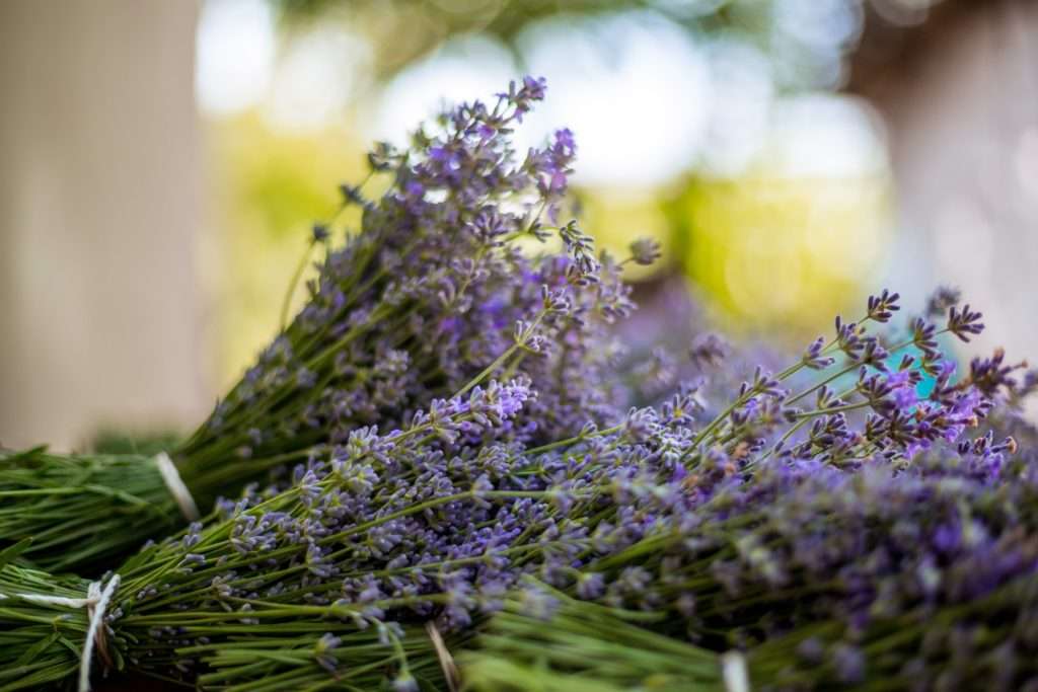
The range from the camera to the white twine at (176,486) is 62.5cm.
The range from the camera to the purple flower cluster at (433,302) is 59.5cm.
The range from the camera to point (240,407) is 63.4cm.
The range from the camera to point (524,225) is 55.8cm.
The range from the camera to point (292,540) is 50.7cm.
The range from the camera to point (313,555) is 50.6cm.
